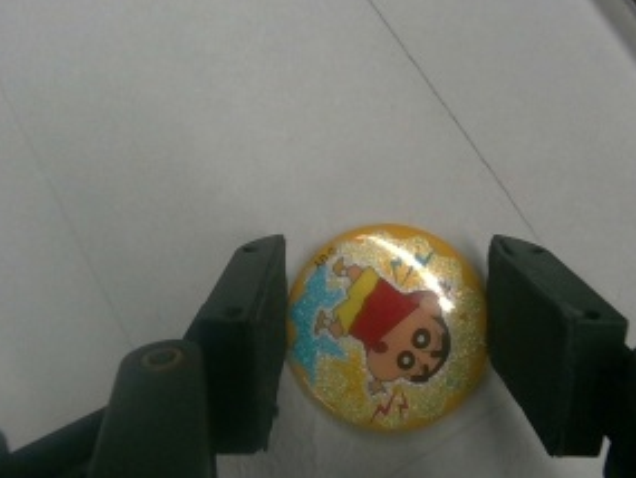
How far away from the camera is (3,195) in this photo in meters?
0.120

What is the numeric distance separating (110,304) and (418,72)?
0.092 meters

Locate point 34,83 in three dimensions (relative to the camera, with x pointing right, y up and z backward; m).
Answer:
(-0.071, 0.039, -0.125)

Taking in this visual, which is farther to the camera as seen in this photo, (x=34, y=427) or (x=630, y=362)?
(x=34, y=427)

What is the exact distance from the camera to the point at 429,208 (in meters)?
0.113

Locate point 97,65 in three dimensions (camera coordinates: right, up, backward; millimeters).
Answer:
(-55, 44, -126)

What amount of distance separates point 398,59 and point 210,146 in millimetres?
51

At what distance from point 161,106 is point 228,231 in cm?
3.6

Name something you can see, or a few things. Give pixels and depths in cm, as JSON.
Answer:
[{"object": "round cartoon badge", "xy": [387, 324], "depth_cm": 8.6}]

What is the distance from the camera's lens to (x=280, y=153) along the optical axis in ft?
0.387

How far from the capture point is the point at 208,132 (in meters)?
0.120

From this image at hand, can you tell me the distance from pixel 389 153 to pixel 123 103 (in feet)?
0.219

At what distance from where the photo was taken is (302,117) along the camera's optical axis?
0.392 feet

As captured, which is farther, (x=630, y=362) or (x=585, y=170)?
(x=585, y=170)

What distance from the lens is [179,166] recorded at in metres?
0.119

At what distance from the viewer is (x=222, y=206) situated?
4.57 inches

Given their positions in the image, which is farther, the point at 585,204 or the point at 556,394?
the point at 585,204

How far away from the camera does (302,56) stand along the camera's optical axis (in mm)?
123
